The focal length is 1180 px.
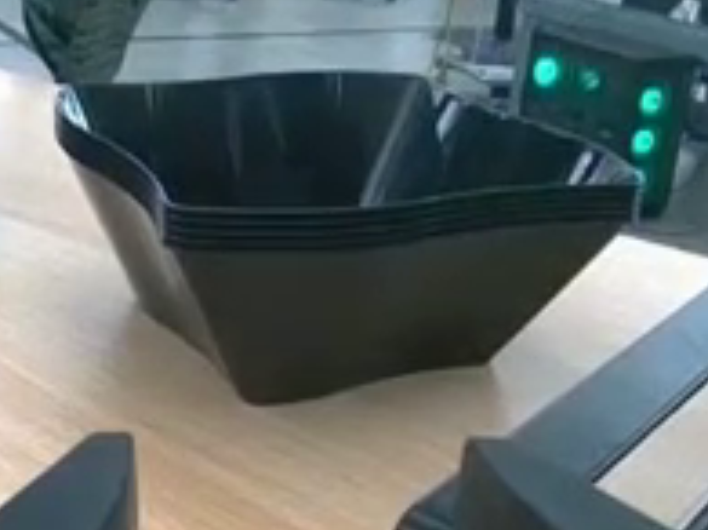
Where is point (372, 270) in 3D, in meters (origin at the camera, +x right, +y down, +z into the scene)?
(0.002, 0.001, 0.193)

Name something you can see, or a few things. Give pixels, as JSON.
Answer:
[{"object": "bigger black wavy-rimmed dish", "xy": [350, 205]}]

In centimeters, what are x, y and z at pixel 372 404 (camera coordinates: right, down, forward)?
(0.3, 2.5, 21.6)

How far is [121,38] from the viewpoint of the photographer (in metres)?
0.68

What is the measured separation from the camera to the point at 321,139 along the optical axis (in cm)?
26.0

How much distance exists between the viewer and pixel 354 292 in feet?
0.64

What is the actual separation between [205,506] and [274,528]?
11 mm

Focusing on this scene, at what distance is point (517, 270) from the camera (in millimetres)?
208

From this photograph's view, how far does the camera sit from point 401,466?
197 mm

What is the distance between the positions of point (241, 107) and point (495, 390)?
0.269 ft

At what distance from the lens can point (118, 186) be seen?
0.20 metres

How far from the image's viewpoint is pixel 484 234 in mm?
196

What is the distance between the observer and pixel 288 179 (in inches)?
10.16
